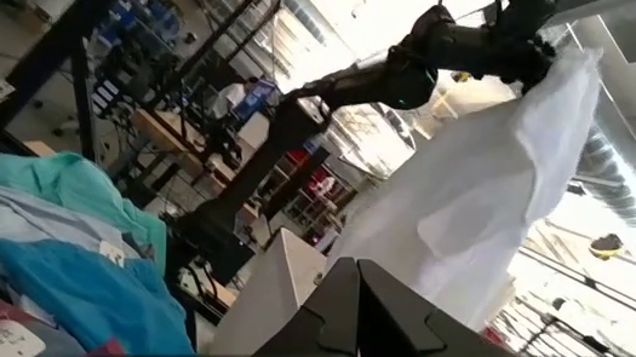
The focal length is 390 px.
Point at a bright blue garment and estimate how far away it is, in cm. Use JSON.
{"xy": [107, 299], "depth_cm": 40.6}
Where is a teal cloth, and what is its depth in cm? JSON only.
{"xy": [61, 178], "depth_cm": 60.0}
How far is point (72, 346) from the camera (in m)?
0.322
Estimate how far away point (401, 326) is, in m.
0.065
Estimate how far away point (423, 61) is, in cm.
52.4
